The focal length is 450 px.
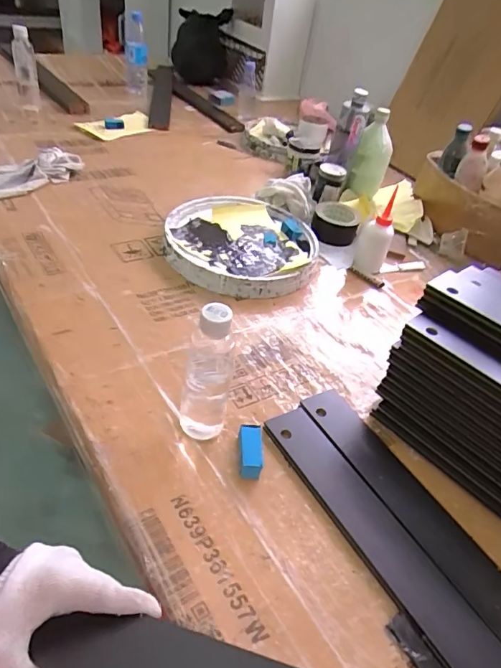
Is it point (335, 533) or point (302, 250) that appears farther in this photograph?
point (302, 250)

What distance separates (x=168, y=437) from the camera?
1.788ft

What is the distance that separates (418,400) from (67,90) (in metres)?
1.125

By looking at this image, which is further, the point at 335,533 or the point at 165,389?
the point at 165,389

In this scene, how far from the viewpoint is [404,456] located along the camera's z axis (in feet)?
1.918

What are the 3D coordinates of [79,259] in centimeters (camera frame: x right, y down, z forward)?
(-28.4, -12.2, 75.6)

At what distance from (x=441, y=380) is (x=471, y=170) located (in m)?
0.563

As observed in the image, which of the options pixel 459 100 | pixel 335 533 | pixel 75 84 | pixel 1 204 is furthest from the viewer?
pixel 75 84

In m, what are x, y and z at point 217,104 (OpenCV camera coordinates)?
(-0.093, -0.643, 1.327)

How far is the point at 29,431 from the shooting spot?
1.341 meters

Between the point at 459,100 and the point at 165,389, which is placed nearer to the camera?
the point at 165,389

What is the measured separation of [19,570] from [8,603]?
24 mm

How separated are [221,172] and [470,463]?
0.853 meters

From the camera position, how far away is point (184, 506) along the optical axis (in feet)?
1.565

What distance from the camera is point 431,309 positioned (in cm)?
57.6

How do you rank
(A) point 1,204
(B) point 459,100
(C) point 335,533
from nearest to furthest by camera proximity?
(C) point 335,533, (A) point 1,204, (B) point 459,100

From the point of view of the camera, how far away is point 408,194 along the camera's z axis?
1069mm

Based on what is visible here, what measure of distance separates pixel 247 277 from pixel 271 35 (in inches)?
36.23

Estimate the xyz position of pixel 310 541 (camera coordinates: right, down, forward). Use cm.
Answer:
(6.5, 22.5, 47.6)

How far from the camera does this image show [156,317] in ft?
2.303

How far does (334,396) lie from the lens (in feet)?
2.069

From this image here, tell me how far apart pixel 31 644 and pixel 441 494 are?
0.460 m

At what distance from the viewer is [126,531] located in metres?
0.449
